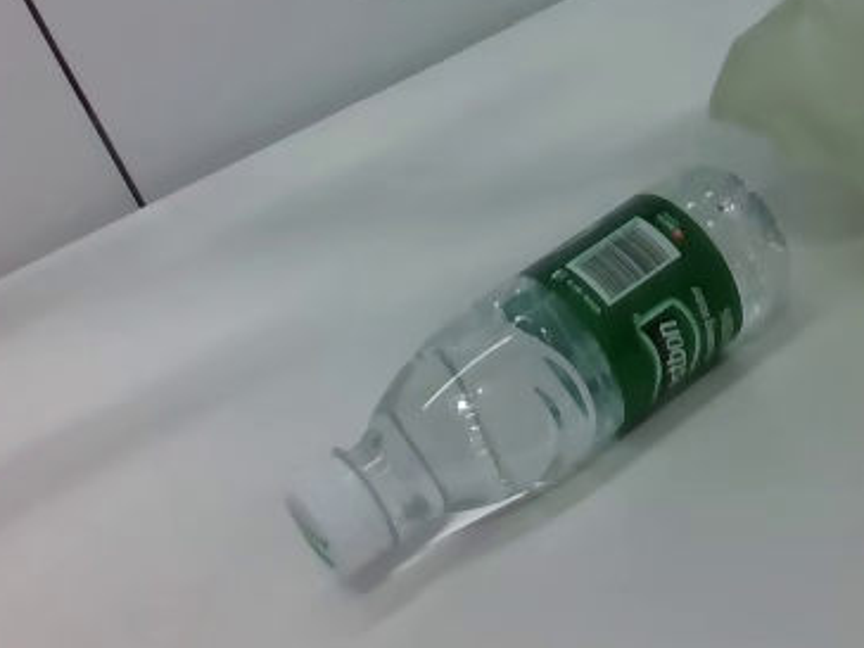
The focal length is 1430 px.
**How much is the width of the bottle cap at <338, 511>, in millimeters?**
23

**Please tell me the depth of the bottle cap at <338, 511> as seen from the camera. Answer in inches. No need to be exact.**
16

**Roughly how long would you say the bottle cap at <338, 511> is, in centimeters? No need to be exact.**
3

